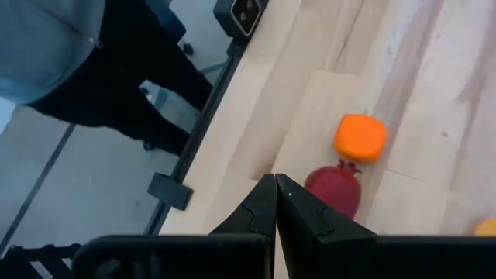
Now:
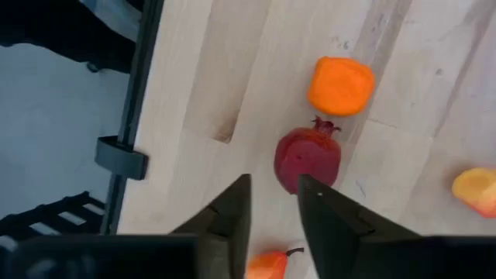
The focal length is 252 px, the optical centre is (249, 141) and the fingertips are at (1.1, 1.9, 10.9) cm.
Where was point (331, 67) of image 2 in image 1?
[353, 120]
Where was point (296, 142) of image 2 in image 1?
[322, 174]
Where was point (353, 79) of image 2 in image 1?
[371, 129]
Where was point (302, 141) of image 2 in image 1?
[327, 173]
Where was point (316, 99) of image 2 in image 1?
[341, 144]
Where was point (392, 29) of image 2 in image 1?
[401, 103]
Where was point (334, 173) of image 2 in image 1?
[355, 203]
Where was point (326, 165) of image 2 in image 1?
[347, 193]
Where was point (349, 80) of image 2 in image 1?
[367, 129]
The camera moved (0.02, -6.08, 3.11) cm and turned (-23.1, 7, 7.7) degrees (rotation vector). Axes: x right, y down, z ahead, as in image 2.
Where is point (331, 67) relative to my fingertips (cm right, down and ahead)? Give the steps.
Match in image 1: (353, 120)
Lens distortion: small
Without the rotation = (353, 120) rotated by (23.1, -7, -7.7) degrees = (318, -2)
Disparity in y = -2 - 67 = -69 px
Pixels from centre = -2 - 141 = -143 px
Depth = (focal length * move down - pixels from centre * move ahead) / disparity = (252 * (-6.08) - (-143) * 3.11) / (-69) = (-1532.16 - (-444.73)) / (-69) = -1087.43 / (-69) = 15.8 cm
Right of the camera = (x - centre x) * depth / focal length = (331 - 249) * 15.8 / 252 = 5.1 cm
Down from the camera = (y - centre y) * depth / focal length = (67 - 141) * 15.8 / 252 = -4.6 cm
Offset = (right, down, depth) - fingertips = (5.1, -4.6, 15.8) - (1.1, 1.9, 10.9) = (4.0, -6.5, 4.9) cm
Between the fingers? no
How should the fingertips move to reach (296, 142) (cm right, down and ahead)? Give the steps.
Match in image 1: (322, 174)
Lens distortion: small
Without the rotation = (322, 174) rotated by (23.1, -7, -7.7) degrees = (288, 63)
Disparity in y = 63 - 142 = -79 px
Pixels from centre = 63 - 141 = -78 px
Depth = (focal length * move down - pixels from centre * move ahead) / disparity = (252 * (-6.08) - (-78) * 3.11) / (-79) = (-1532.16 - (-242.58)) / (-79) = -1289.58 / (-79) = 16.3 cm
Right of the camera = (x - centre x) * depth / focal length = (296 - 249) * 16.3 / 252 = 3.0 cm
Down from the camera = (y - centre y) * depth / focal length = (142 - 141) * 16.3 / 252 = 0.1 cm
Offset = (right, down, depth) - fingertips = (3.0, 0.1, 16.3) - (1.1, 1.9, 10.9) = (1.9, -1.8, 5.4) cm
Between the fingers? no
